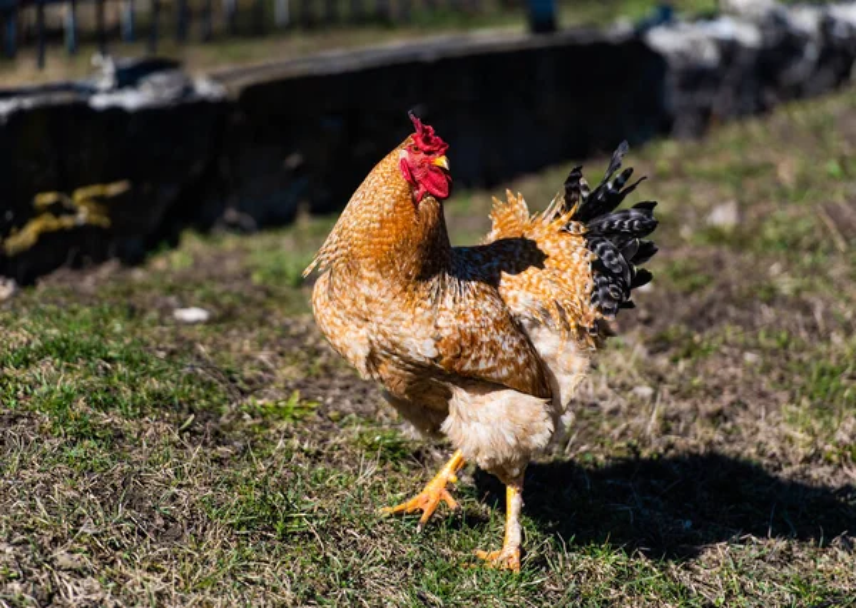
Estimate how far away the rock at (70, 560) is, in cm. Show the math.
Edges: (54, 560), (83, 561)
Actual size ≈ 10.7 cm
Size in pixels = √((83 − 54)² + (561 − 560)²) = 29 px
Focal length ≈ 1010 px
Distance from the camera = focal length × actual size ÷ size in pixels = 1010 × 10.7 ÷ 29 = 372.7 cm
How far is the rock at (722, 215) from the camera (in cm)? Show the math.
Edges: (706, 217), (739, 217)
Actual size ≈ 26.2 cm
Size in pixels = 739 − 706 = 33 px
Distance from the camera = focal length × actual size ÷ size in pixels = 1010 × 26.2 ÷ 33 = 801.9 cm
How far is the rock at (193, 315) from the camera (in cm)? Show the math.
Edges: (172, 314), (210, 314)
Actual size ≈ 22.0 cm
Size in pixels = 210 − 172 = 38 px
Distance from the camera = focal length × actual size ÷ size in pixels = 1010 × 22.0 ÷ 38 = 584.7 cm
